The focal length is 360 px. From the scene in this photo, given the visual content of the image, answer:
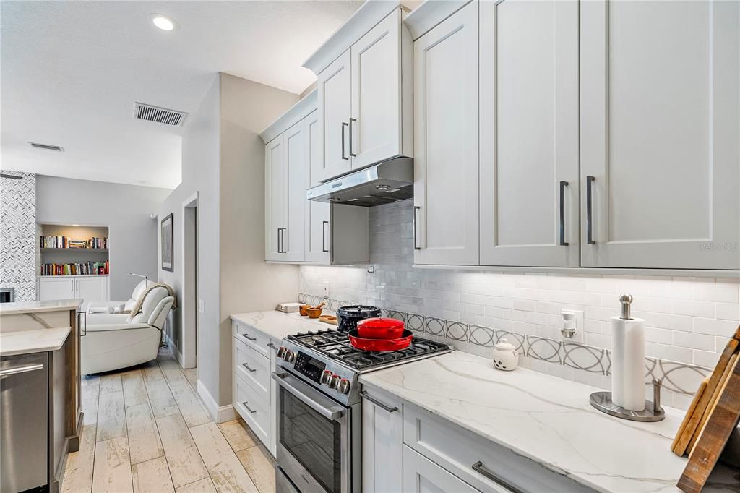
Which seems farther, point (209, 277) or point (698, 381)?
point (209, 277)

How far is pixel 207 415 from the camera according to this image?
3.22 m

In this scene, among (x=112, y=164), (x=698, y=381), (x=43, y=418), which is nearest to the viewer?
(x=698, y=381)

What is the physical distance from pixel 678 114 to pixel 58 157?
24.0ft

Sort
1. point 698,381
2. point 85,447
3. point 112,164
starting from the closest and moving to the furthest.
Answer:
point 698,381, point 85,447, point 112,164

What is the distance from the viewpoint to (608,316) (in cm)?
135

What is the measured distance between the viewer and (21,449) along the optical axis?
201 centimetres

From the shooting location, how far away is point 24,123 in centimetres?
416

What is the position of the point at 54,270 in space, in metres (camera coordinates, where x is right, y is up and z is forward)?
(-6.07, -0.47, 7.01)

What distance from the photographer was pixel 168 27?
2.48m

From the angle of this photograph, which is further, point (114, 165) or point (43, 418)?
point (114, 165)

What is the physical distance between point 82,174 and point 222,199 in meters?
5.54

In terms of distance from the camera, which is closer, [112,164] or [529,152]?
[529,152]

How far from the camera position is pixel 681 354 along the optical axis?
3.87 feet

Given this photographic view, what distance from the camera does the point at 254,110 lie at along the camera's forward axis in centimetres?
325

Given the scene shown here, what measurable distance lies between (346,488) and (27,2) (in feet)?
10.7

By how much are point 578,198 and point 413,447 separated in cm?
102

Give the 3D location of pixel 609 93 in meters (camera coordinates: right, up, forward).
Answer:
(0.71, 0.45, 1.07)

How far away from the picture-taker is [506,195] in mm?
1337

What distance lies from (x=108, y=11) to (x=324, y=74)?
144cm

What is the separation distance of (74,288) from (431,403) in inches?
330

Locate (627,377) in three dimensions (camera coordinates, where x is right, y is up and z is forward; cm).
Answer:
(80, -41, 114)

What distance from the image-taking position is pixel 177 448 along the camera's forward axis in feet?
8.79
